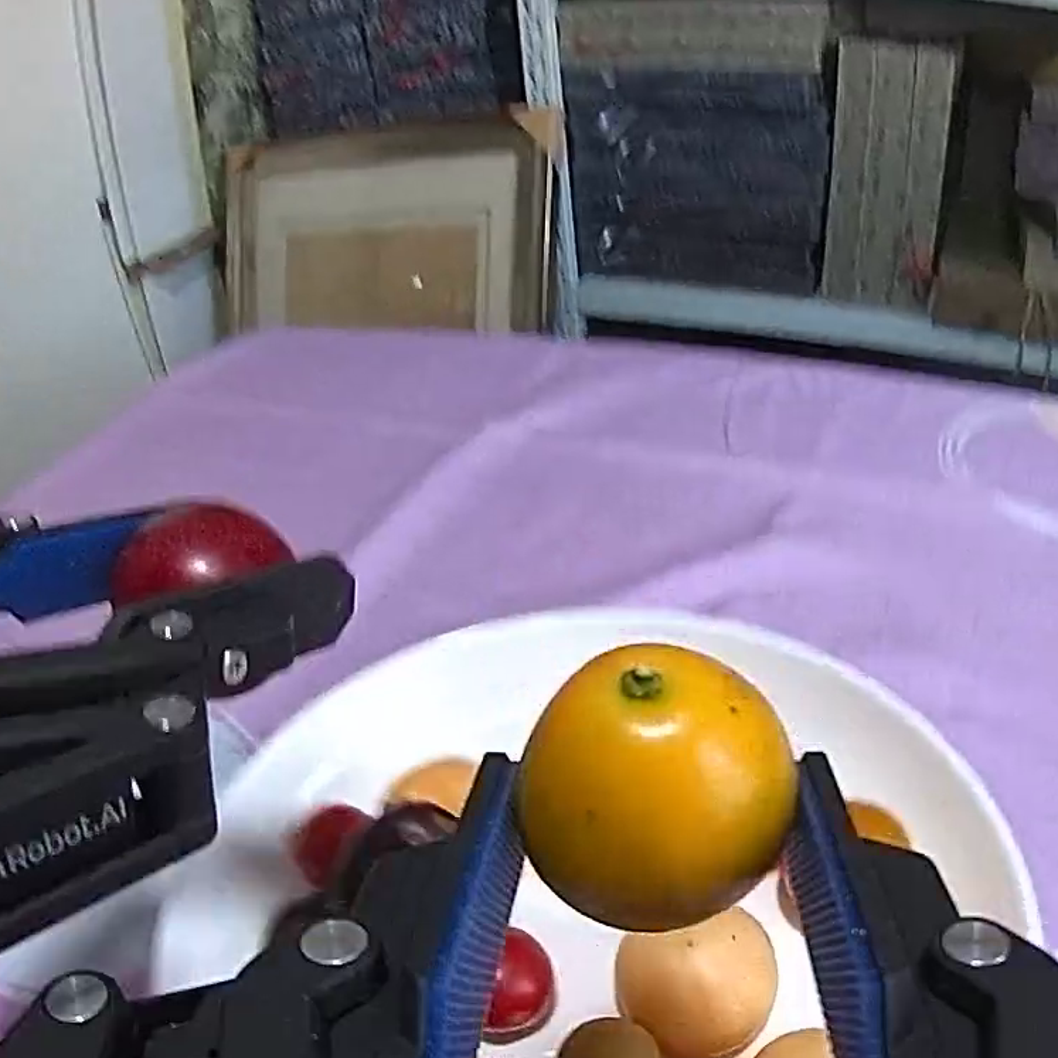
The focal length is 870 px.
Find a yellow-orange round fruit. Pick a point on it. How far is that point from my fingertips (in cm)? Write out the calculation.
Where the fingertips would meet: at (658, 805), depth ≈ 12.9 cm
Yellow-orange round fruit: at (660, 772), depth ≈ 9.9 cm
Forward = object depth - fingertip depth = 9.9 - 12.9 = -3.0 cm
Right of the fingertips ≈ 0.0 cm
Down from the fingertips ≈ -1.3 cm
Distance = sqrt(forward^2 + right^2 + down^2) = sqrt((-3.0)^2 + 0.0^2 + (-1.3)^2) = 3.3 cm
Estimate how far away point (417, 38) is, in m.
1.23
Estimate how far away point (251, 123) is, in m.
1.38
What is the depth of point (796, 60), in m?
1.05
